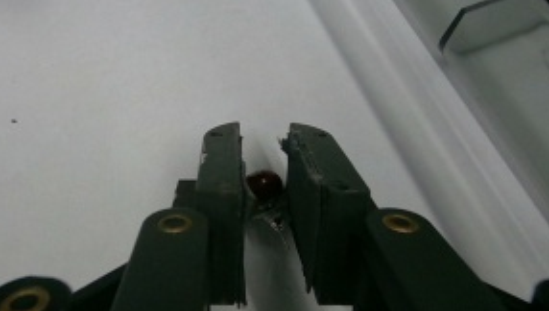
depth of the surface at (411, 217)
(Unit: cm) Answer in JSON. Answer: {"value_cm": 7.3}
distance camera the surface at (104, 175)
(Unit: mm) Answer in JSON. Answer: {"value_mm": 115}
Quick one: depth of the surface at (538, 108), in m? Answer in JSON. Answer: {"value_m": 0.126}
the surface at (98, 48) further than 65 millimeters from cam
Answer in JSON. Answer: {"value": true}
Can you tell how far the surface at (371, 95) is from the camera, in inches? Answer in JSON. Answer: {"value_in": 5.0}
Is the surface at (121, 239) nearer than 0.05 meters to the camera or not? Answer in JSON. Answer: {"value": false}
